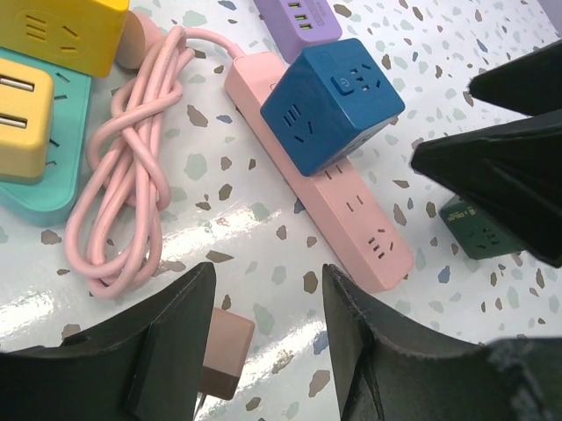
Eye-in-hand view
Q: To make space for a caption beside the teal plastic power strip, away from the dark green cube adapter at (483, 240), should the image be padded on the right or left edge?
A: left
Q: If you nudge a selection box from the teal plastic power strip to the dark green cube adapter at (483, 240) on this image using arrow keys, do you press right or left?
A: right
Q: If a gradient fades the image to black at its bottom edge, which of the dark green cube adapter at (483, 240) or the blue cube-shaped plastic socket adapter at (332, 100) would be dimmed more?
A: the dark green cube adapter
